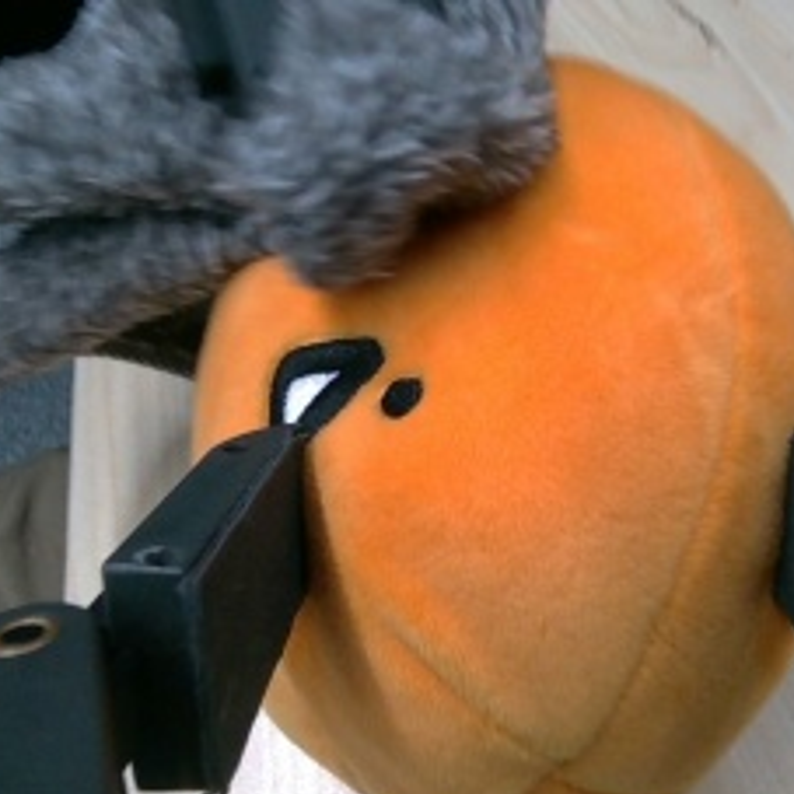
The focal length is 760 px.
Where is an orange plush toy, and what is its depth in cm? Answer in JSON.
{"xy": [561, 386], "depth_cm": 10.0}
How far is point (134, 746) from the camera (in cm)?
6.7
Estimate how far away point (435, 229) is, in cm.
11.8
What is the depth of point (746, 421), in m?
0.085
